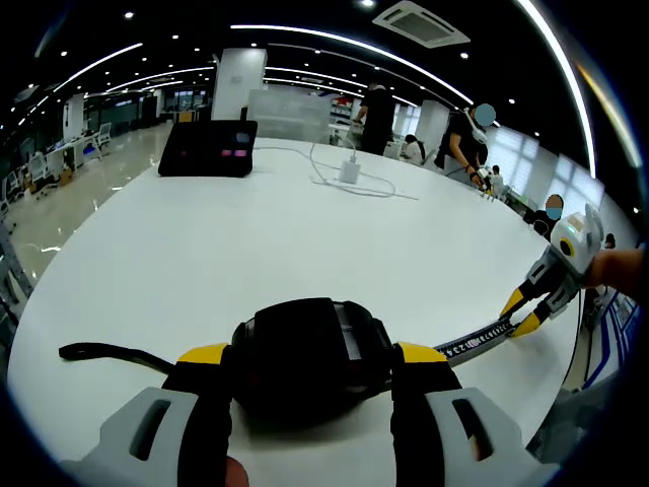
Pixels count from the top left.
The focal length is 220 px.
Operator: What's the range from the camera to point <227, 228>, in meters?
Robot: 0.275 meters.
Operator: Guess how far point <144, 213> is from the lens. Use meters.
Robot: 0.271 meters.
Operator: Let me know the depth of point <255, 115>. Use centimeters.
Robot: 90.9 centimeters.
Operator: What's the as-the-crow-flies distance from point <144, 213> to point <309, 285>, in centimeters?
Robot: 30.4 centimeters.
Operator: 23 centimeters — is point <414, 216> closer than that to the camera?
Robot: Nope.
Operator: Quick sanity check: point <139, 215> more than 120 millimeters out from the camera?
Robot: Yep.
